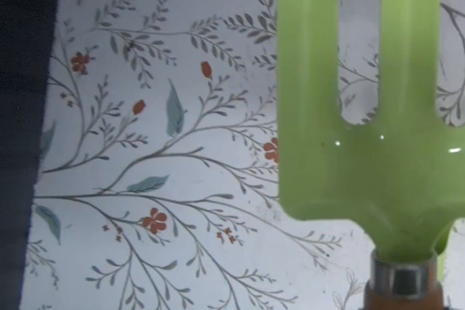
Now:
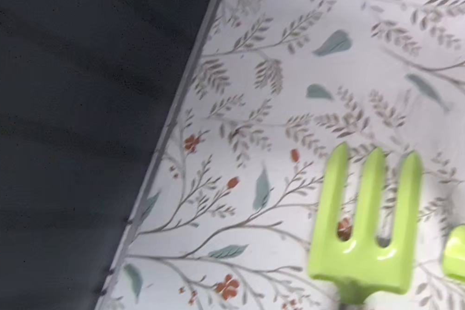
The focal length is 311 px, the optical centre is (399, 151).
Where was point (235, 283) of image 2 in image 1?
[162, 216]
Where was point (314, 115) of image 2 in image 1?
[223, 17]
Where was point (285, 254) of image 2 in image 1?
[211, 182]
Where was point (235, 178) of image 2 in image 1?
[141, 101]
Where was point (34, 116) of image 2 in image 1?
out of view
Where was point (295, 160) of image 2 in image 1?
[207, 75]
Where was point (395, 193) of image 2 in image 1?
hidden
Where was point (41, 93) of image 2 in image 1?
out of view
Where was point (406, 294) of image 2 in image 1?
hidden
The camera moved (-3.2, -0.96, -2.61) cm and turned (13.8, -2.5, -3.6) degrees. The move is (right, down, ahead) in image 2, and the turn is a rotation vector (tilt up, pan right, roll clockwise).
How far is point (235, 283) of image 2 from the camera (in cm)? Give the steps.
In image 1: (162, 216)
Lens distortion: small, but non-square pixels can throw off triangulation
Estimated depth ~ 21.7 cm
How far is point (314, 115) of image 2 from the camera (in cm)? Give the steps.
In image 1: (223, 17)
Lens distortion: small, but non-square pixels can throw off triangulation
Estimated depth ~ 23.6 cm
